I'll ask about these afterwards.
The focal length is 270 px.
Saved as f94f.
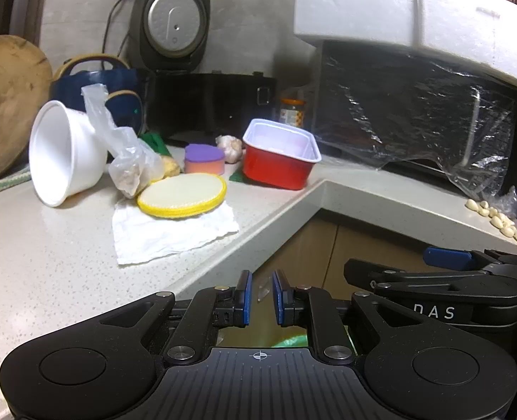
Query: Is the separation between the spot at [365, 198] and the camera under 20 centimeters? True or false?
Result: False.
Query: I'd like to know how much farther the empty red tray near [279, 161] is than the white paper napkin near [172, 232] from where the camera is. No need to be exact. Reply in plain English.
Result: Relative to the white paper napkin near [172, 232], the empty red tray near [279, 161] is further back by 11 centimeters.
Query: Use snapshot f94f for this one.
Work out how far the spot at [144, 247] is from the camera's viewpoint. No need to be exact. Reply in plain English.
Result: The depth of the spot at [144, 247] is 24 centimeters.
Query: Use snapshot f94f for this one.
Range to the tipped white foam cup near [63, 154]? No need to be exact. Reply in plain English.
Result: The camera sees the tipped white foam cup near [63, 154] at a depth of 33 centimeters.
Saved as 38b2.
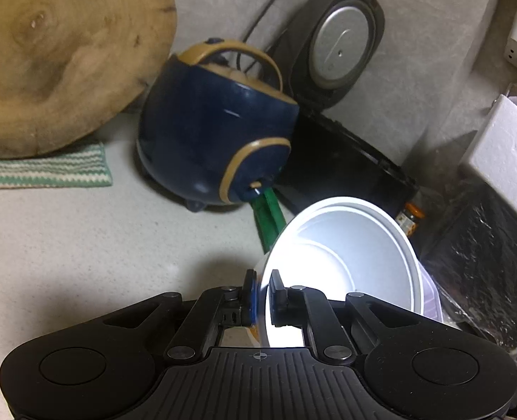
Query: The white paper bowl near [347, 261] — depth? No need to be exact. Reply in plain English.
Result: In camera coordinates, the white paper bowl near [347, 261] has a depth of 22 centimeters.
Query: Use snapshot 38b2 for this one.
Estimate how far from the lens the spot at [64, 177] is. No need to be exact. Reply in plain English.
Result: From the lens, the spot at [64, 177] is about 28 centimeters away.
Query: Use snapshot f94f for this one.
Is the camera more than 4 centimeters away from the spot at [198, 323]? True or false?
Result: True.
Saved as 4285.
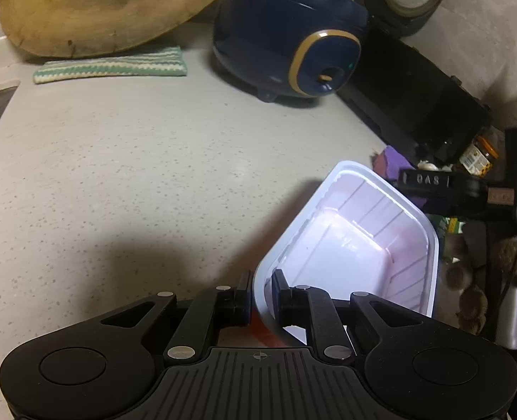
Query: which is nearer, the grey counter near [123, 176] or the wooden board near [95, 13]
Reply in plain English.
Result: Between the wooden board near [95, 13] and the grey counter near [123, 176], the nearer to the camera turns out to be the grey counter.
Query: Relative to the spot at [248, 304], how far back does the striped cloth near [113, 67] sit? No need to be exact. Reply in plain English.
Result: The additional distance from the camera to the striped cloth near [113, 67], beyond the spot at [248, 304], is 20 centimeters.
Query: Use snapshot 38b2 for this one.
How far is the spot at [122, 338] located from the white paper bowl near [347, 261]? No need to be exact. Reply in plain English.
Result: Taking depth into account, the spot at [122, 338] and the white paper bowl near [347, 261] are 19 centimeters apart.
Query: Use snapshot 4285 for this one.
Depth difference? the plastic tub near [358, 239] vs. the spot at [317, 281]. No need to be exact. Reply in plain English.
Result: The plastic tub near [358, 239] is more remote from the camera than the spot at [317, 281] by 4 centimeters.
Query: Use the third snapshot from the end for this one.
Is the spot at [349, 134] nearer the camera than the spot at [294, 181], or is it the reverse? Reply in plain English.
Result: Between the spot at [349, 134] and the spot at [294, 181], the one more in the foreground is the spot at [294, 181].
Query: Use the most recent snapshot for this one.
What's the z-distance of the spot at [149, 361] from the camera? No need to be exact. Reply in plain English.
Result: From where the picture was taken, the spot at [149, 361] is about 5 centimeters away.
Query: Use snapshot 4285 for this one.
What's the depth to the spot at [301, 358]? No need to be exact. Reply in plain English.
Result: The spot at [301, 358] is at a depth of 6 centimeters.
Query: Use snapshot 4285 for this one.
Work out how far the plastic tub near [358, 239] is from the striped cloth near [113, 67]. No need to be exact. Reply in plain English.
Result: A straight line from the plastic tub near [358, 239] to the striped cloth near [113, 67] would be 39 centimeters long.
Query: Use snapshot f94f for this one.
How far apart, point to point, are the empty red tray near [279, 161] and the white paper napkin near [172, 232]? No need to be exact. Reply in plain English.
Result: Measured point to point, the empty red tray near [279, 161] and the white paper napkin near [172, 232] are 19 centimeters apart.
